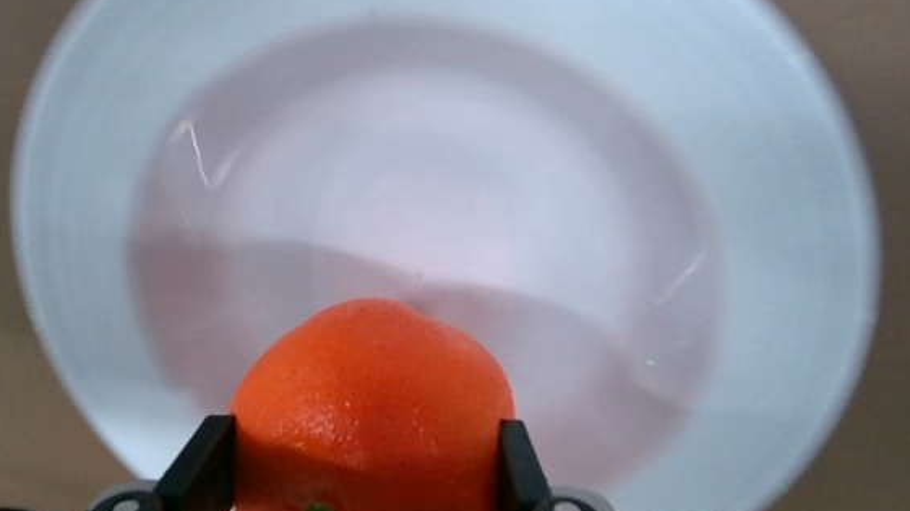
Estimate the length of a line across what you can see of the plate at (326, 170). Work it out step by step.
True span ≈ 22.5 cm
Edges: (20, 136), (876, 232)
Span in pixels = sqrt((876 - 20)^2 + (232 - 136)^2) = 861 px
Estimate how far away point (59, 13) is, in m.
0.17
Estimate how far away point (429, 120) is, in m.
0.16
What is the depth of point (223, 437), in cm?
14.6
